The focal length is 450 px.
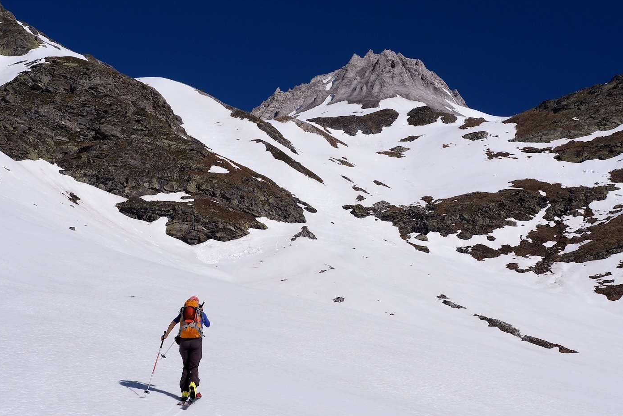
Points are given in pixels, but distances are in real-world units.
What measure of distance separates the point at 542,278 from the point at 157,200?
5153cm

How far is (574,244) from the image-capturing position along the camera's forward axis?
65442mm

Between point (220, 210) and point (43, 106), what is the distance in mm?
32525

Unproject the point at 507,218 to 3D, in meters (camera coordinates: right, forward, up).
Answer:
(33.51, 76.13, -1.89)

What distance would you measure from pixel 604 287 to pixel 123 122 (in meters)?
71.5

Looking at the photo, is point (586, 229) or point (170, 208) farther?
point (586, 229)

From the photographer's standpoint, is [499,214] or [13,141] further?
[499,214]

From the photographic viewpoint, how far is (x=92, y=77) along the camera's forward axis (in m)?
77.7

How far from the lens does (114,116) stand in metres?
72.5

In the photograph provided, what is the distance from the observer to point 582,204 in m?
76.3

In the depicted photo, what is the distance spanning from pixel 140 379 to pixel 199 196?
54576mm

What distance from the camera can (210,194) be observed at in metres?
64.5

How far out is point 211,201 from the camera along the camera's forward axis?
2459 inches

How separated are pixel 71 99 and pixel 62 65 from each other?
10600 mm

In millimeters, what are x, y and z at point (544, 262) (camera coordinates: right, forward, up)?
(32608, 62233, -7632)

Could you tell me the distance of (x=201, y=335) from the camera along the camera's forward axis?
10597 millimetres

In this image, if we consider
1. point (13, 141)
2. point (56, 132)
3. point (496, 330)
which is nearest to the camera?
point (496, 330)

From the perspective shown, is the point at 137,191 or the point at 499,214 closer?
the point at 137,191

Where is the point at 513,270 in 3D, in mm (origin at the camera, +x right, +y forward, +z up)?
(27563, 60687, -8599)

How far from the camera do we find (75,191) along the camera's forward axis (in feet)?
178

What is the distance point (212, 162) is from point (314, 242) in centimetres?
2601

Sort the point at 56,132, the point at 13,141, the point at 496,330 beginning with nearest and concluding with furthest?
the point at 496,330 → the point at 13,141 → the point at 56,132

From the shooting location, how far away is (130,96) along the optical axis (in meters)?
78.8
